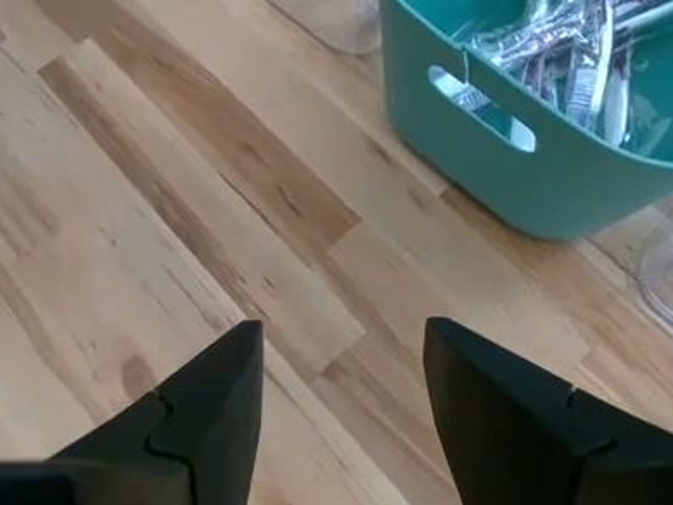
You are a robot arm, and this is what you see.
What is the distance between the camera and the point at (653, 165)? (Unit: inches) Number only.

8.4

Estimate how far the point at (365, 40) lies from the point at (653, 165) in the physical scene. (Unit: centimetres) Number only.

22.1

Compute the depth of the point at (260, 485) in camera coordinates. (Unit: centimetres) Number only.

27.5

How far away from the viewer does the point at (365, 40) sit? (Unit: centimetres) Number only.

37.7

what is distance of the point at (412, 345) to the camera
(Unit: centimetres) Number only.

30.4

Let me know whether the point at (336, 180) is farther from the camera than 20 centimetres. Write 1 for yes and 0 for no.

1

